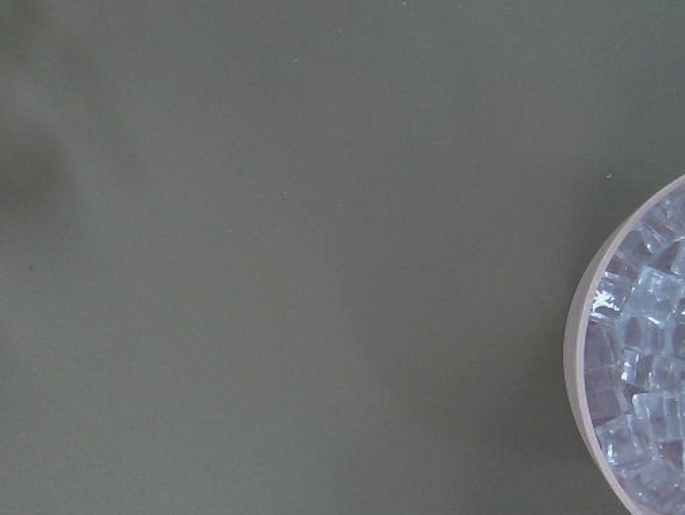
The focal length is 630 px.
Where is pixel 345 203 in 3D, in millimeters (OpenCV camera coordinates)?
(2, -32, 375)

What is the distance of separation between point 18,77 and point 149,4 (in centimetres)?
8.9

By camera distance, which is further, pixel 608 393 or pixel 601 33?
pixel 601 33

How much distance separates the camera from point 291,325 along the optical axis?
37.0cm

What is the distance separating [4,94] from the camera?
37.8cm

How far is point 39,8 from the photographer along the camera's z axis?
0.381 metres

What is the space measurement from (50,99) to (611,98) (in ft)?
1.096

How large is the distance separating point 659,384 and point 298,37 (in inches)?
11.03

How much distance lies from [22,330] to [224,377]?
12.1cm

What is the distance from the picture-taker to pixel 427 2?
383mm

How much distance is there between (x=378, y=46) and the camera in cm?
38.1

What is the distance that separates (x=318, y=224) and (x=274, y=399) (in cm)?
10.6

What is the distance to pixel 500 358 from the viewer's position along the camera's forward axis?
1.213ft

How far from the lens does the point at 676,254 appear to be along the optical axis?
0.309 m

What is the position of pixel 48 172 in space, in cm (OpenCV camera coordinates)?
(-17.3, -5.0, 37.5)

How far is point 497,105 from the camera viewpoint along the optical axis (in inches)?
14.94

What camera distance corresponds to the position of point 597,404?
1.047 feet

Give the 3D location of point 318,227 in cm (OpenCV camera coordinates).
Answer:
(-1.4, -1.8, 37.4)

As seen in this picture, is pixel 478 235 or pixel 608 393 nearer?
pixel 608 393

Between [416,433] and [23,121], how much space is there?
0.295 metres
